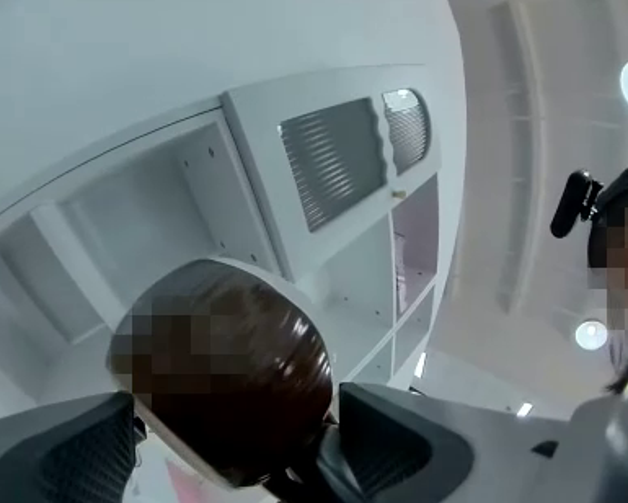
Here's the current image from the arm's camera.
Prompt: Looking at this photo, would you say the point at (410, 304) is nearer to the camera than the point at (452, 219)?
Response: Yes

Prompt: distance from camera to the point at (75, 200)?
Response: 31.9 centimeters

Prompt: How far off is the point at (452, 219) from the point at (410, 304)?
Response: 122.0 centimeters

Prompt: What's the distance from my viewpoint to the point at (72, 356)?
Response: 30.0 centimeters

